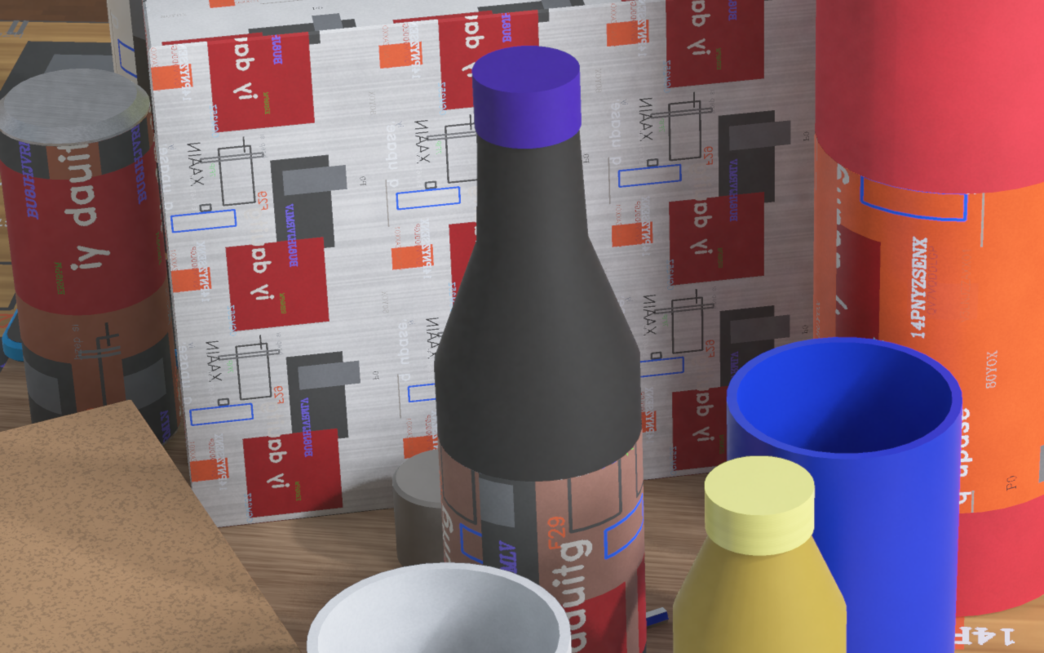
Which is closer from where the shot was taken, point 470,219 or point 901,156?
point 901,156

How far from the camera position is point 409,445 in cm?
117.7

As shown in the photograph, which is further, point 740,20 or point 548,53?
point 740,20

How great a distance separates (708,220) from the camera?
1.151 m

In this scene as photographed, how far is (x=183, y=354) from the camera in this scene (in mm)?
1147

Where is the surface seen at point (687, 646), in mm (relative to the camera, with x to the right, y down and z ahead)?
(46, 89, 956)

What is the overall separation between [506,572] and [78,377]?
267 mm

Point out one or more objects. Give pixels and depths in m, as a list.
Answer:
- can [88,246]: 1.171 m

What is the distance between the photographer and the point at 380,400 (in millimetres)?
1167

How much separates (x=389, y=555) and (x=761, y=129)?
0.623ft

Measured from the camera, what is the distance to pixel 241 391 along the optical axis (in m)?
1.157

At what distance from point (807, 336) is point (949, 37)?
7.30 inches

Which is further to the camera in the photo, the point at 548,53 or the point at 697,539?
the point at 697,539

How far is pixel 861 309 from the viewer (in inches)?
42.51

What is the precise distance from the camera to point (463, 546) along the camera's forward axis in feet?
3.320

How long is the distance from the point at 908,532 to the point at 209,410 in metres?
0.265

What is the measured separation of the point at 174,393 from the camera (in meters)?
1.223

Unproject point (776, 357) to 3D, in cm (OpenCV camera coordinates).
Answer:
(7.7, 1.0, 104.8)
